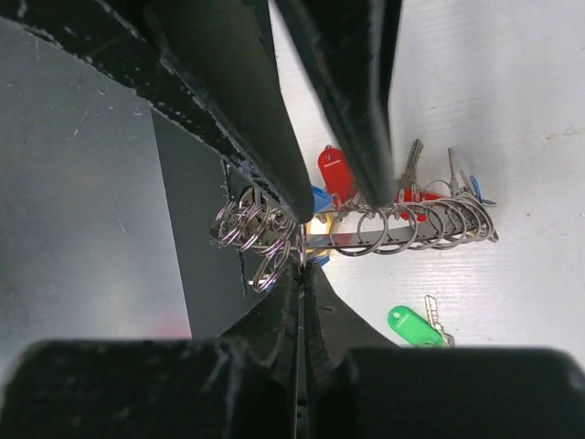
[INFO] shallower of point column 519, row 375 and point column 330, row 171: point column 519, row 375
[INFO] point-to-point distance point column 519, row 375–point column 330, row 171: 0.286 m
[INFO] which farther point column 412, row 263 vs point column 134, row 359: point column 412, row 263
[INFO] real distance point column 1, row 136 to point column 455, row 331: 0.496 m
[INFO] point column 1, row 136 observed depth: 0.435 m
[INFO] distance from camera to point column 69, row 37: 0.073 m
